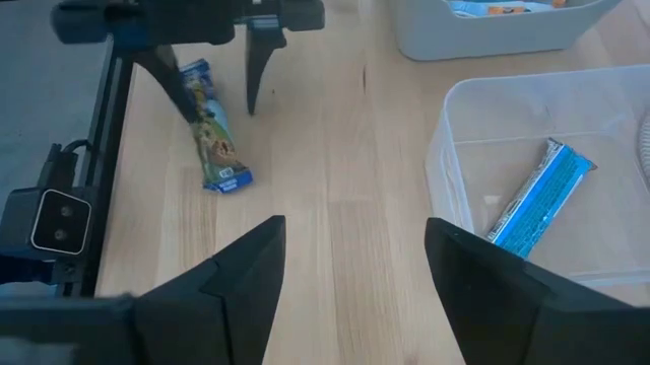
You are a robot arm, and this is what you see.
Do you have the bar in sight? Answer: Yes
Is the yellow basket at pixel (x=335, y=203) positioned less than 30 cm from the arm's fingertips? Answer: Not in view
